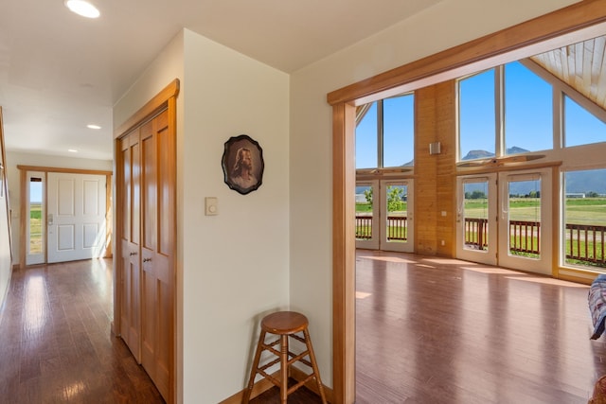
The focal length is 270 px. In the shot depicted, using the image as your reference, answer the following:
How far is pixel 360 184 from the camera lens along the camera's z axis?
27.3 ft

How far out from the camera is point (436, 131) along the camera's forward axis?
23.1 feet

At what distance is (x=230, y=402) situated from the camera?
6.02 ft

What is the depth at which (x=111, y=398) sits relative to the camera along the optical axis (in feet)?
6.34

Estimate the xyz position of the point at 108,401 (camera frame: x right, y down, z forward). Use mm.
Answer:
(-1382, 1419, 1908)

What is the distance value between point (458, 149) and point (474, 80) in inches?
66.1

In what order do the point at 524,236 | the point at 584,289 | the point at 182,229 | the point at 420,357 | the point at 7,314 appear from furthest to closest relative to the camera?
the point at 524,236 > the point at 584,289 > the point at 7,314 > the point at 420,357 > the point at 182,229

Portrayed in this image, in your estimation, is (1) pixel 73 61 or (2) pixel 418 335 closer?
(1) pixel 73 61

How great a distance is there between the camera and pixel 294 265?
220 centimetres

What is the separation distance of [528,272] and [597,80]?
3526 millimetres

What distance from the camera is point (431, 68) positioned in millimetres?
1428

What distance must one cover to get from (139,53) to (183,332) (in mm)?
1918

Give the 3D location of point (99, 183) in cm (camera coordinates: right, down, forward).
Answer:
(-508, -47, 671)

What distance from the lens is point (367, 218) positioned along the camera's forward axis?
27.4ft

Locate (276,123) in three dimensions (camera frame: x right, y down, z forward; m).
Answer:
(-0.22, -0.63, 2.15)

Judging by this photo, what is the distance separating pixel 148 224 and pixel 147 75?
1200 mm

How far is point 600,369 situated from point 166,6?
4132 millimetres

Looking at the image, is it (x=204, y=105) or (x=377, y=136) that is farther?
(x=377, y=136)

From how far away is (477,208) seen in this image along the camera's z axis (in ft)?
20.9

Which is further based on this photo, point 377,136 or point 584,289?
point 377,136

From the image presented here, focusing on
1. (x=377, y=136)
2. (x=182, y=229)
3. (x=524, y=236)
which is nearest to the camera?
(x=182, y=229)

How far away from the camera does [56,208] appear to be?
607 centimetres

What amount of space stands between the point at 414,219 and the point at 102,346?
700 centimetres
